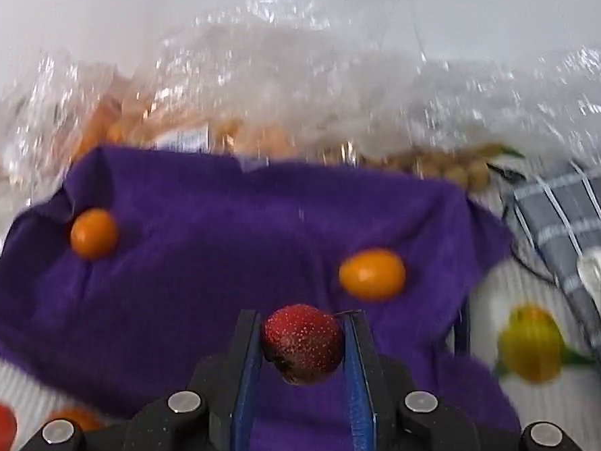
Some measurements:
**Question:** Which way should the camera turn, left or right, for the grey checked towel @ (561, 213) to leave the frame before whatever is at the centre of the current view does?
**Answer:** left

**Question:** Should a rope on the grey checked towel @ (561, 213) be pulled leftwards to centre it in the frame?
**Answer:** yes

